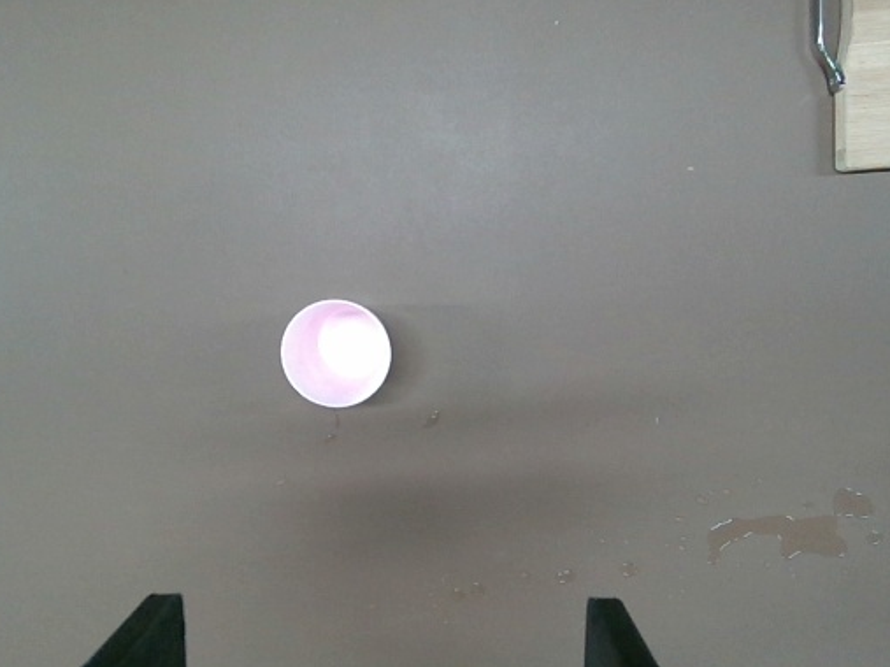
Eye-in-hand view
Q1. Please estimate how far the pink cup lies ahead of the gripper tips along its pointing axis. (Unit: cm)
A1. around 38.6 centimeters

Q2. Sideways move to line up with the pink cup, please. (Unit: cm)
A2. 6.9 centimeters to the left

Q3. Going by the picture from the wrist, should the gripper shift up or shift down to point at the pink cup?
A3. up

